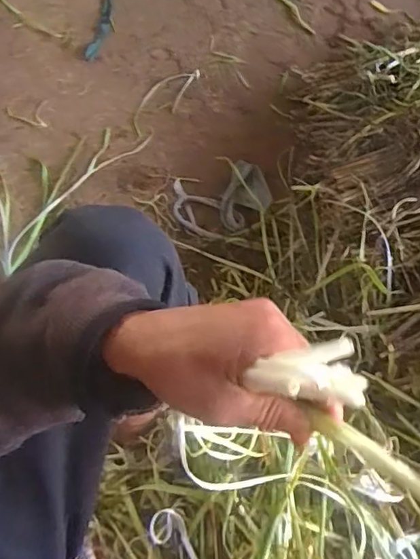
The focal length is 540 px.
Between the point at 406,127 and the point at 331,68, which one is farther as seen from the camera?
the point at 331,68

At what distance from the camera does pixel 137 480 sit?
25.82 inches

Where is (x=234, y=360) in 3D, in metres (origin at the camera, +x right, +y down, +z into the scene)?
(0.014, 0.042, 0.289)

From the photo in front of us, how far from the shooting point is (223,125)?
3.359 ft

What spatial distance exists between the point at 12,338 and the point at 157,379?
0.104 m

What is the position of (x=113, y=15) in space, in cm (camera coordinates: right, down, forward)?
(-20.5, -56.4, 112.1)

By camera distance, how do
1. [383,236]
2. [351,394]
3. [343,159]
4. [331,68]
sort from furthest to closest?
[331,68]
[343,159]
[383,236]
[351,394]

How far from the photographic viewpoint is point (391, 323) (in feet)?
2.434

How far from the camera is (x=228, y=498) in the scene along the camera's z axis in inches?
23.85

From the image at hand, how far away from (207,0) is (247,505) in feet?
3.196

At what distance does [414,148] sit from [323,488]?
0.507 m

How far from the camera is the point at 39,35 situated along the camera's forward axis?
1.103m

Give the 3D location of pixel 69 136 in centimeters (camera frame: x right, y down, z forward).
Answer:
(-25.9, -26.9, 101.0)

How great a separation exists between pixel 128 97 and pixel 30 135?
0.639 ft

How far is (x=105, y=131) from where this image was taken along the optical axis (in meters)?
0.997

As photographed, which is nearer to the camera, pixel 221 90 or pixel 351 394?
pixel 351 394

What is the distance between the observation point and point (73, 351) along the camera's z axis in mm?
332

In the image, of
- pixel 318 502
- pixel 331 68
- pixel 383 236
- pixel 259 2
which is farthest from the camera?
pixel 259 2

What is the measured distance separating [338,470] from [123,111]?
73.6cm

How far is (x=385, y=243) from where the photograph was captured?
0.780 metres

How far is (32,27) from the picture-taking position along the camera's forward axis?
111.1cm

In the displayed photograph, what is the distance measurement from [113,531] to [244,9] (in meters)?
0.988
